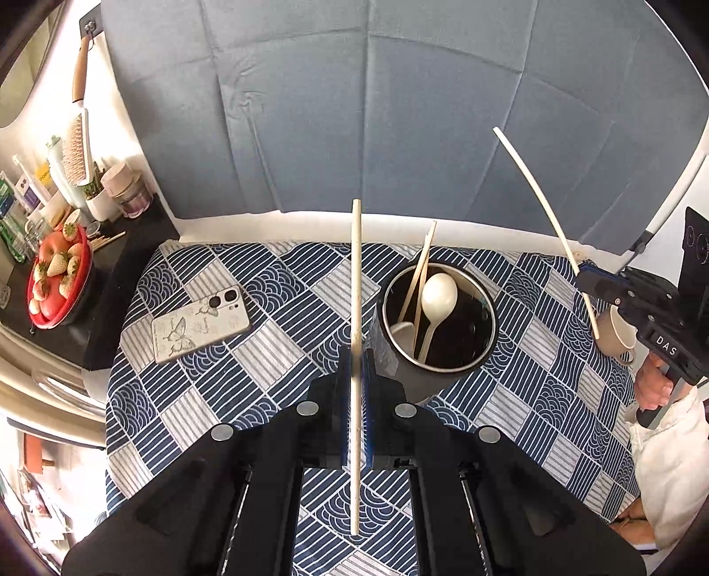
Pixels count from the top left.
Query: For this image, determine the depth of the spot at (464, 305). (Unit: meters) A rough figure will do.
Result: 0.24m.
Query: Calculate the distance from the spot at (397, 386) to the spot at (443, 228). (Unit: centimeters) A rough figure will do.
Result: 44cm.
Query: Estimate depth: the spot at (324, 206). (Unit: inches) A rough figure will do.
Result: 18in.
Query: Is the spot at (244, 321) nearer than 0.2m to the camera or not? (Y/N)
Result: N.
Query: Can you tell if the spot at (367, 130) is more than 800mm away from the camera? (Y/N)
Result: N.
